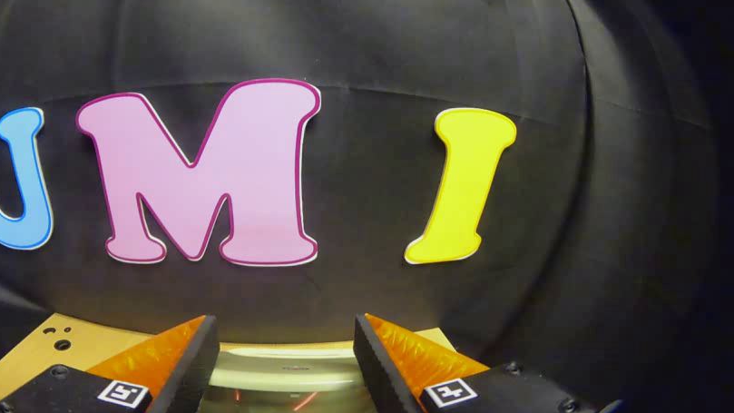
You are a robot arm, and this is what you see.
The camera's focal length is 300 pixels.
i need the depth for the wall at (285, 25)
Answer in mm. Roughly is fine.
=> 289
Which of pixel (163, 59) and pixel (531, 203) is at the greater distance from the camera?
=> pixel (531, 203)
What distance is pixel (377, 275) from the camera at? Answer in mm. Roughly is fine.
=> 493
Where along the depth axis is pixel (259, 6), counting from the camera? Answer in mm. Roughly is fine.
=> 269
200 mm — is pixel (345, 149) closer than that to the camera? Yes or no?
=> no
How much is the distance from the wall at (285, 25) to pixel (259, 6)? Answer in mm. Roughly is fine.
=> 47
